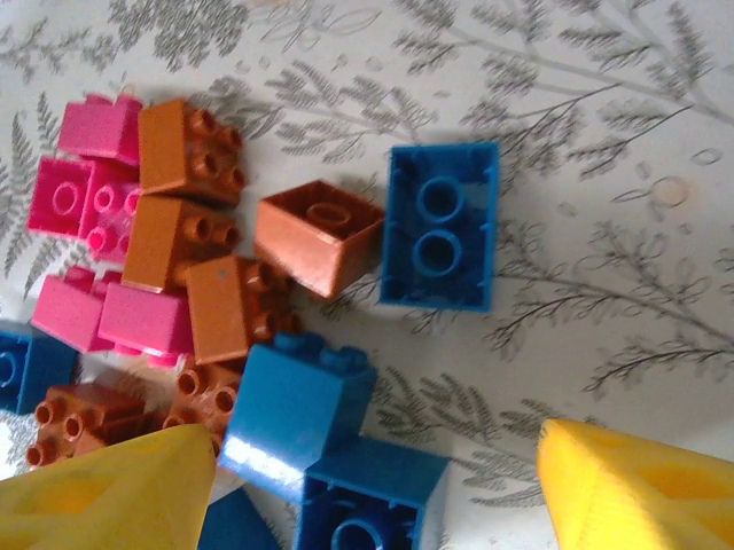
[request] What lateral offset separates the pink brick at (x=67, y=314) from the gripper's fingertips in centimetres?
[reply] Left 11.0 centimetres.
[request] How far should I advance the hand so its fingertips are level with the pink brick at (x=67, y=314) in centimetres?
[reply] 7.0 centimetres.
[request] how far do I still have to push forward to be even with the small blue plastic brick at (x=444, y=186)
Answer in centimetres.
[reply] 6.0 centimetres.
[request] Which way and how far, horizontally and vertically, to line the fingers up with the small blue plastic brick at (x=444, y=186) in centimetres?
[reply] Right 2.1 centimetres, up 4.0 centimetres.
